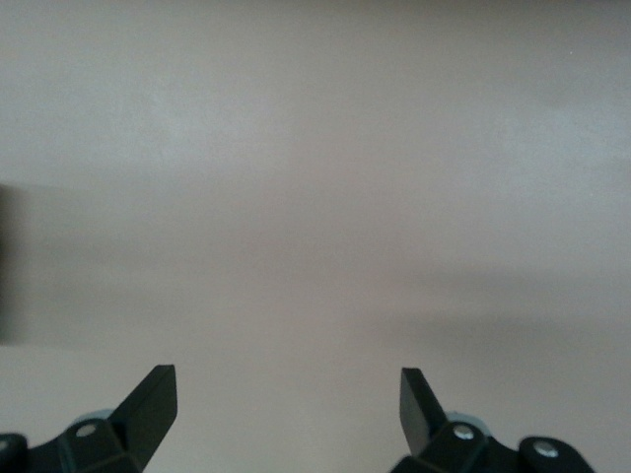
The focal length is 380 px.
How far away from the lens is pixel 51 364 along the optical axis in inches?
23.61

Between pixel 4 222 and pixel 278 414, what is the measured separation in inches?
20.11

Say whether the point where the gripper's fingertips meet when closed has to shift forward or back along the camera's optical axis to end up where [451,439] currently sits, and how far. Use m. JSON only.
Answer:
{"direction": "back", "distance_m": 0.062}

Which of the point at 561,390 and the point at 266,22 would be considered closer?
the point at 266,22

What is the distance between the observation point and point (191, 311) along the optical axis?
577 millimetres

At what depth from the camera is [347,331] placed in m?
0.570

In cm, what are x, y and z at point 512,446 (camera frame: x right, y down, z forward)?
(27.8, 29.9, 54.0)

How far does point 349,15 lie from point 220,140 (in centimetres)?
24.4

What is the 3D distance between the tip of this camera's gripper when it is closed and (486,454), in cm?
8.5

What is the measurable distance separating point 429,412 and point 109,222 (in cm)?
57.0

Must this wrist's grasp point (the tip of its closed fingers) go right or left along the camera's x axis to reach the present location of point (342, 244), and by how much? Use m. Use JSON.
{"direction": "right", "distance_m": 0.046}

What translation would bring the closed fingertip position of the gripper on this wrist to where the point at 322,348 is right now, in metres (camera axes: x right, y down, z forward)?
(0.018, 0.107, 0.411)

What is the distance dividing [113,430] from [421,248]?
48.4cm

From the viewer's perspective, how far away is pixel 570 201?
0.529 meters

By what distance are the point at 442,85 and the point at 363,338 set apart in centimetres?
37.6

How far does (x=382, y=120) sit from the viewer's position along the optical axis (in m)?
0.526

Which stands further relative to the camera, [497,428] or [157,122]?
[497,428]

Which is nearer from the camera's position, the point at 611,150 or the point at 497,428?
the point at 611,150

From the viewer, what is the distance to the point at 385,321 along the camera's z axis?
565mm

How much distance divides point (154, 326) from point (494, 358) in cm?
51.6

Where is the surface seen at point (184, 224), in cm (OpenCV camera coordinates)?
(-19.5, -2.0, 55.9)

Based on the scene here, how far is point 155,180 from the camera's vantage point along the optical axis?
0.552 meters

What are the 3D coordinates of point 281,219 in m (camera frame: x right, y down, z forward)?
(-0.053, -0.027, 0.551)

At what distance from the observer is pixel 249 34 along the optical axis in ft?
1.700

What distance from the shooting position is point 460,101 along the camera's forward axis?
0.518m
